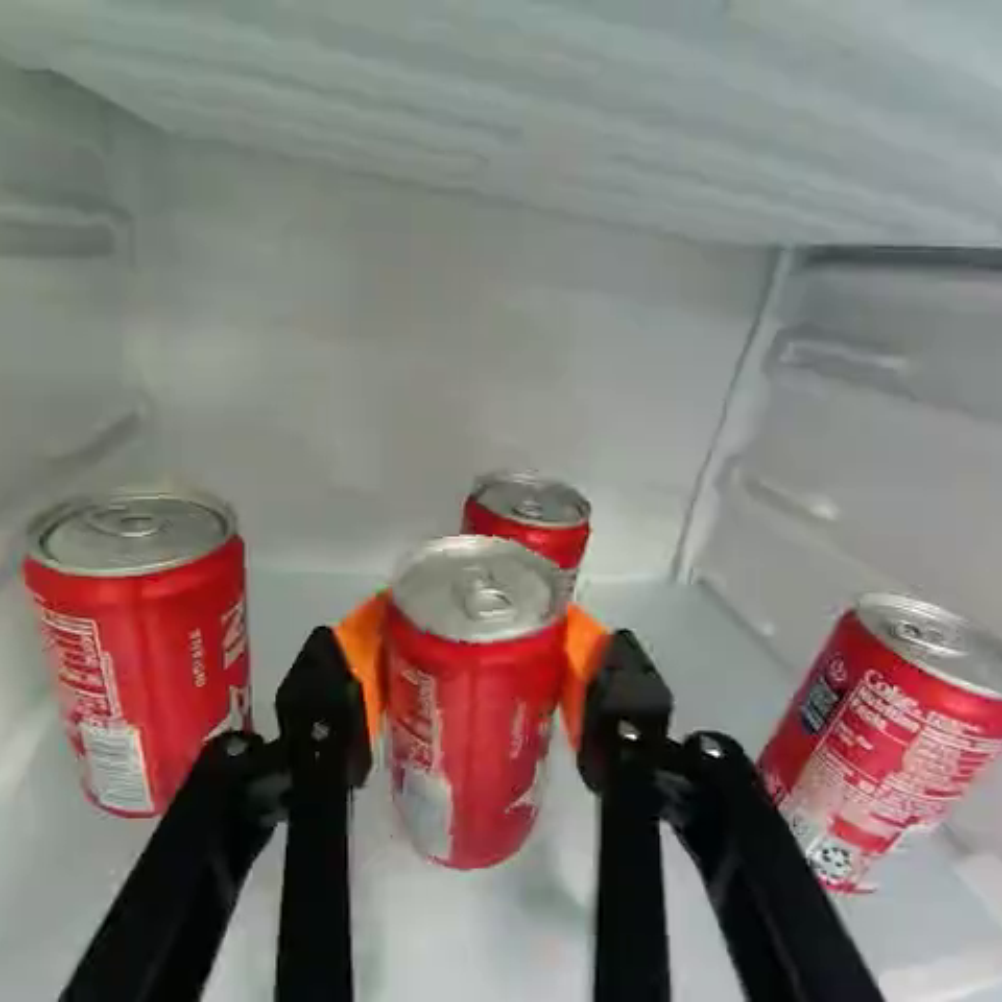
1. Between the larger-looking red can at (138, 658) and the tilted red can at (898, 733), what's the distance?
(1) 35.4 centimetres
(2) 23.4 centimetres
2
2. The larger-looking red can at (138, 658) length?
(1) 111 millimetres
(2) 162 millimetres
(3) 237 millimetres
1
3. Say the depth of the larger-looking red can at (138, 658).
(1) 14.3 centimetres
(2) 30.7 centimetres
1
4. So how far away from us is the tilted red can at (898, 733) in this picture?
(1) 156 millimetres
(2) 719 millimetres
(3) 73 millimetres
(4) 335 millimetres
1
